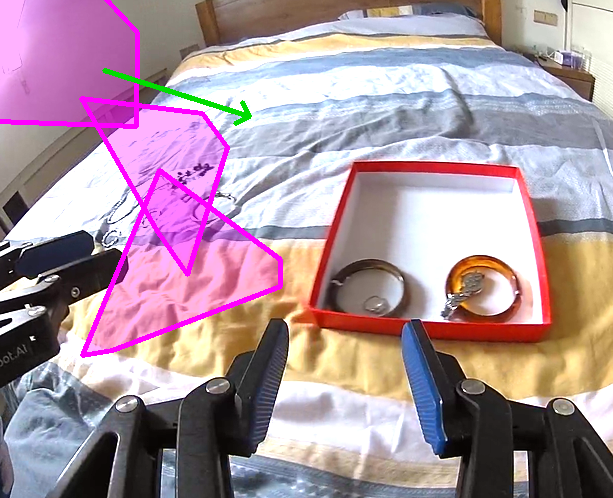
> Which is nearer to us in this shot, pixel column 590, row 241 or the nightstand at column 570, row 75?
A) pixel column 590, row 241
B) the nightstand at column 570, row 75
A
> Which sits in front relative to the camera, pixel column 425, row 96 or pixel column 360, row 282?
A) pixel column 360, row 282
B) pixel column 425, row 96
A
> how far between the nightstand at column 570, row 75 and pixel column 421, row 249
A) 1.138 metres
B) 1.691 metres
B
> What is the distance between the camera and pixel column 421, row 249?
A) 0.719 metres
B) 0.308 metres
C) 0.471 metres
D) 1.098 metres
B
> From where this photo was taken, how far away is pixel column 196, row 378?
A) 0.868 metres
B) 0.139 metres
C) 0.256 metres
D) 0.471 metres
C
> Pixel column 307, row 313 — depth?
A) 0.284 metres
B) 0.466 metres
A
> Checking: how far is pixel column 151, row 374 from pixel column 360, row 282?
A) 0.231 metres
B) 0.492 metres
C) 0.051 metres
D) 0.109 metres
A
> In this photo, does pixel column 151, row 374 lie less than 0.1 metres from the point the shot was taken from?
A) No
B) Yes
A
